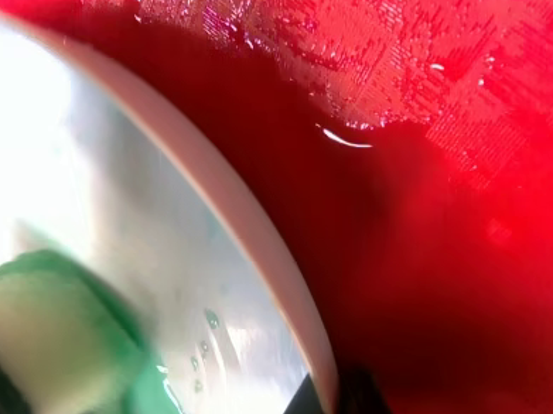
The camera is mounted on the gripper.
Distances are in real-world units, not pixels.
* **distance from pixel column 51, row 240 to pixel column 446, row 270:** 112 millimetres
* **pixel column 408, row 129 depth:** 72 millimetres
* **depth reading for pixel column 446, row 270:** 75 millimetres
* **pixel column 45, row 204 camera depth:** 135 millimetres
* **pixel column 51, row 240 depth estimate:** 139 millimetres
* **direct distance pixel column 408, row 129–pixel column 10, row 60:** 100 millimetres
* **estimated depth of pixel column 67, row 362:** 118 millimetres
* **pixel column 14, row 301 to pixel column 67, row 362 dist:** 20 millimetres
